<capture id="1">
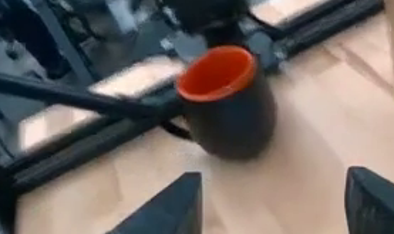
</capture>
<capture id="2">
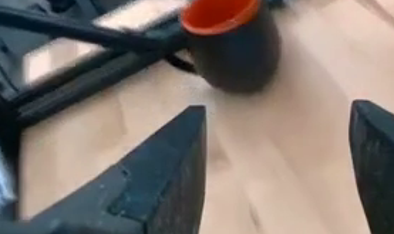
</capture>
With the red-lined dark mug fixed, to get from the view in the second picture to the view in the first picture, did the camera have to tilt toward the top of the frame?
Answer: yes
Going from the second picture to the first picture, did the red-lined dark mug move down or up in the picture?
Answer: down
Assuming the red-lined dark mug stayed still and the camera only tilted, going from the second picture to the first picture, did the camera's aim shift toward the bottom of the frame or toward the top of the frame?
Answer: toward the top of the frame
